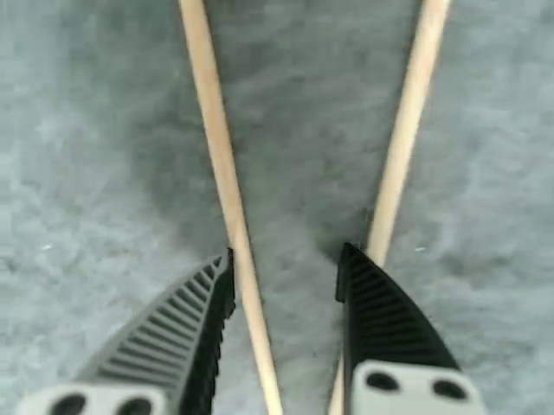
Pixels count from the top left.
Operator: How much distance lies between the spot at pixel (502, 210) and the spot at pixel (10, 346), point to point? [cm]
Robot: Estimated: 16.6 centimeters.
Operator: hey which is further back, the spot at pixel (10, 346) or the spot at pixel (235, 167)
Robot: My answer is the spot at pixel (10, 346).
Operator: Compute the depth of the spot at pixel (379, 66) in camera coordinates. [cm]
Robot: It's roughly 10.0 centimeters from the lens.
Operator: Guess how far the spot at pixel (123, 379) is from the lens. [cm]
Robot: Close to 7.5 centimeters.
